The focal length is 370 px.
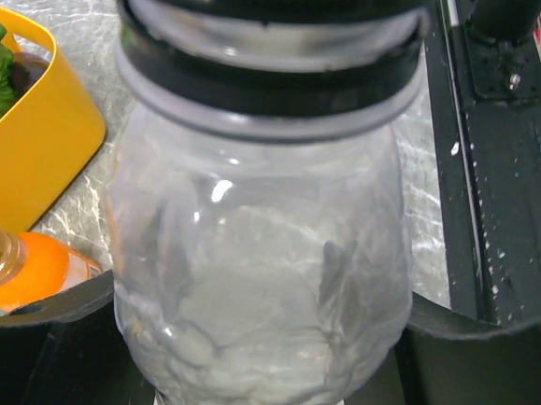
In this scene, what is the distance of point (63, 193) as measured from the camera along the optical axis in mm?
402

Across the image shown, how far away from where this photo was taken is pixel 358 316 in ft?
0.24

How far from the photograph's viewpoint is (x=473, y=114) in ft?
1.24

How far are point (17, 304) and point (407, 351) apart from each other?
0.987ft

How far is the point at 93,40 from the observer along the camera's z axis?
1.688ft

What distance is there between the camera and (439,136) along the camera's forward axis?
0.38m

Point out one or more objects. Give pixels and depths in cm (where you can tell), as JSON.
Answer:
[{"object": "clear greyish bottle", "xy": [261, 287]}, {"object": "yellow bowl", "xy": [27, 137], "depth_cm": 32.3}, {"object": "orange drink bottle", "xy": [27, 268], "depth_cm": 26.6}]

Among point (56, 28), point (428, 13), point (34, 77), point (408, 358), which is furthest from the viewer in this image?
point (56, 28)

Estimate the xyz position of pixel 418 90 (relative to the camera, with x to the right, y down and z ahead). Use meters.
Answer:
(0.160, -0.122, 0.395)

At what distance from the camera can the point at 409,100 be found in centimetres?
39.8

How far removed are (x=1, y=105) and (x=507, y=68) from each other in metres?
0.51

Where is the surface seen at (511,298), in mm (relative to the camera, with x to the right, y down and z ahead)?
(196, 78, 295)

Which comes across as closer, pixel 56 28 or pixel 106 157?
pixel 106 157

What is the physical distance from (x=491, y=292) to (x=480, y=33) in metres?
0.29

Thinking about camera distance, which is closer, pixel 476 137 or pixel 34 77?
pixel 34 77

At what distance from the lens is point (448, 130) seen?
381 millimetres

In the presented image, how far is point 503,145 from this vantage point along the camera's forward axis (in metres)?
0.36
